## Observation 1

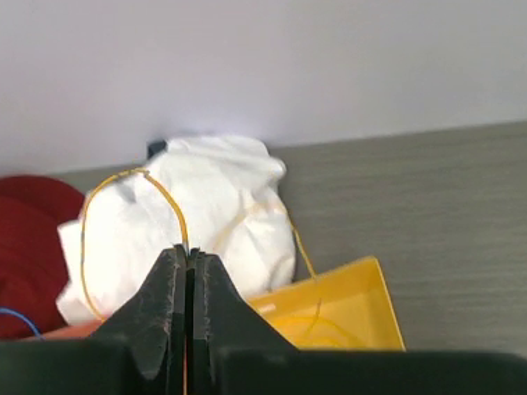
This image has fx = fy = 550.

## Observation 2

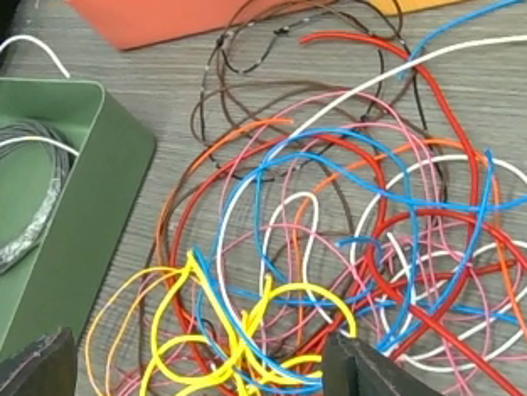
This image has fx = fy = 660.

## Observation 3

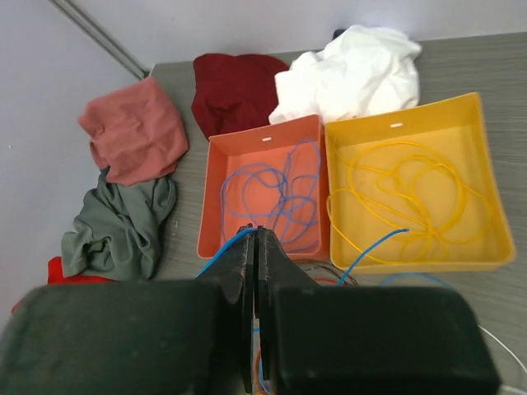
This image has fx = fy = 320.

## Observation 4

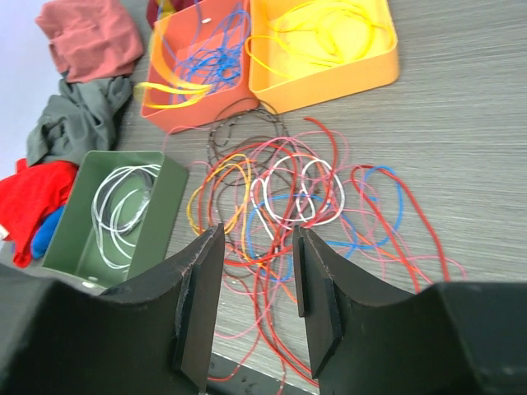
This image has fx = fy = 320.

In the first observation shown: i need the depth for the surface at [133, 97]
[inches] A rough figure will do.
The camera sees the surface at [133, 97] at a depth of 19 inches.
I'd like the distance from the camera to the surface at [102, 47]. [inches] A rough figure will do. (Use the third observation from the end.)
The surface at [102, 47] is at a depth of 19 inches.
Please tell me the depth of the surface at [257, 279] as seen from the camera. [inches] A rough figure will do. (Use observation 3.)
The scene depth at the surface at [257, 279] is 3 inches.
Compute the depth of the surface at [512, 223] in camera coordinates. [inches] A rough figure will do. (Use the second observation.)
The camera is separated from the surface at [512, 223] by 12 inches.
